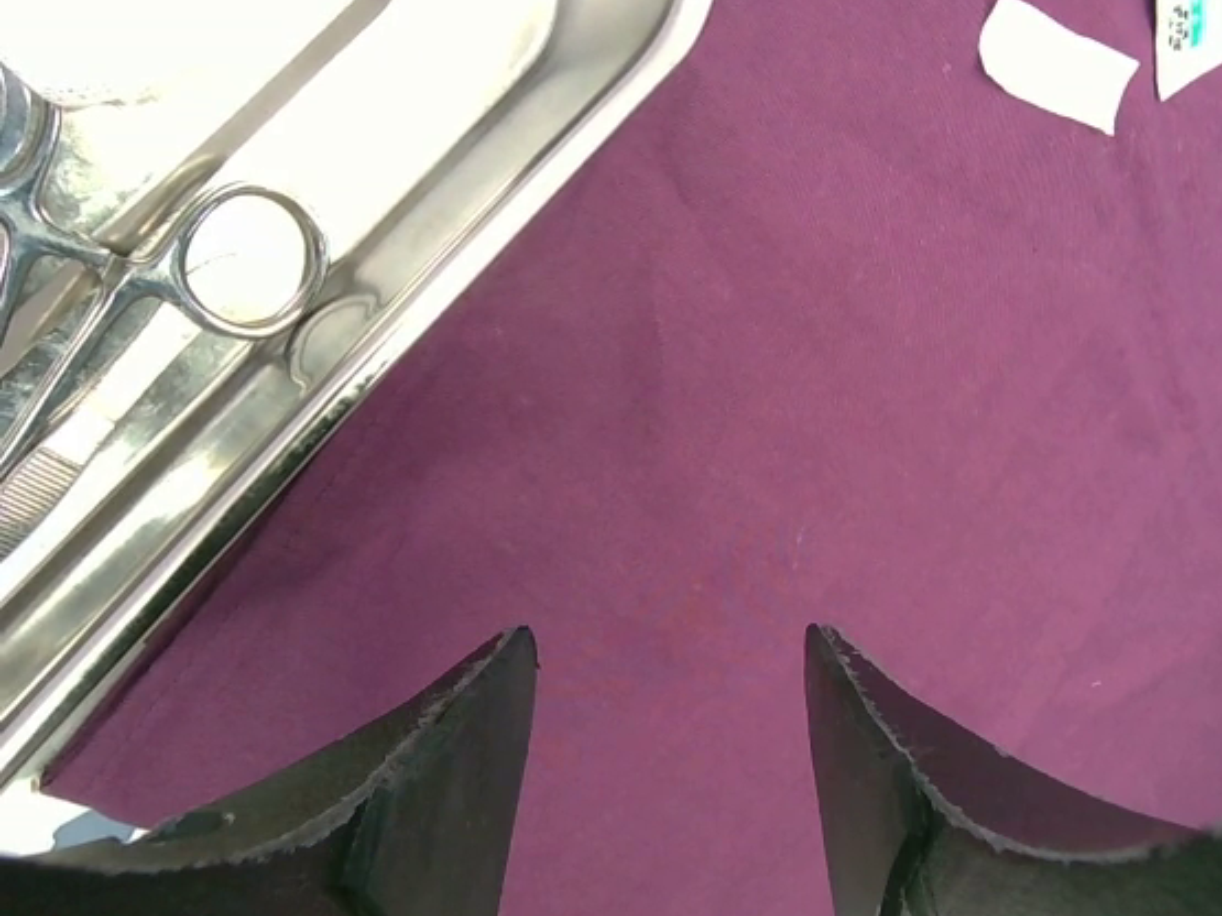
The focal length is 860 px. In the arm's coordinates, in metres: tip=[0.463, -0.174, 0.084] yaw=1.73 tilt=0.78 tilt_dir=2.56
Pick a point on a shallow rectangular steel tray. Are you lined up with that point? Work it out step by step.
Shallow rectangular steel tray: at (412, 95)
Where the gripper would land if lowered straight down: (521, 528)
Error right in the image: about -0.018 m
Error up in the image: about 0.091 m
Image right, in the arm's axes = (cos(yaw), sin(yaw)) = (cos(1.73), sin(1.73)) = (-0.159, 0.987)
Image up, in the arm's axes = (-sin(yaw), cos(yaw)) = (-0.987, -0.159)
Move = error right * image right + error up * image up = -0.018 * (-0.159, 0.987) + 0.091 * (-0.987, -0.159) = (-0.087, -0.032) m
Goal = tip + move = (0.463, -0.174) + (-0.087, -0.032) = (0.376, -0.206) m
Length of the move = sqrt((-0.087)^2 + (-0.032)^2) = 0.093 m
Lined up (within 0.02 m)? 0.093 >= 0.02, so no
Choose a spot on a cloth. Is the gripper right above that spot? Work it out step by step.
Cloth: at (897, 355)
Where the gripper would land if lowered straight down: (521, 528)
Error right in the image: about 0.120 m
Error up in the image: about 0.031 m
Image right, in the arm's axes = (cos(yaw), sin(yaw)) = (cos(1.73), sin(1.73)) = (-0.159, 0.987)
Image up, in the arm's axes = (-sin(yaw), cos(yaw)) = (-0.987, -0.159)
Move = error right * image right + error up * image up = 0.120 * (-0.159, 0.987) + 0.031 * (-0.987, -0.159) = (-0.050, 0.114) m
Goal = tip + move = (0.463, -0.174) + (-0.050, 0.114) = (0.413, -0.060) m
Length of the move = sqrt((-0.050)^2 + 0.114^2) = 0.124 m
Lined up (within 0.02 m)? 0.124 >= 0.02, so no
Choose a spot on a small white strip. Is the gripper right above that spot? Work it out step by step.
Small white strip: at (1049, 67)
Where the gripper would land if lowered straight down: (521, 528)
Error right in the image: about 0.176 m
Error up in the image: about 0.117 m
Image right, in the arm's axes = (cos(yaw), sin(yaw)) = (cos(1.73), sin(1.73)) = (-0.159, 0.987)
Image up, in the arm's axes = (-sin(yaw), cos(yaw)) = (-0.987, -0.159)
Move = error right * image right + error up * image up = 0.176 * (-0.159, 0.987) + 0.117 * (-0.987, -0.159) = (-0.143, 0.155) m
Goal = tip + move = (0.463, -0.174) + (-0.143, 0.155) = (0.320, -0.019) m
Length of the move = sqrt((-0.143)^2 + 0.155^2) = 0.211 m
Lined up (within 0.02 m)? 0.211 >= 0.02, so no
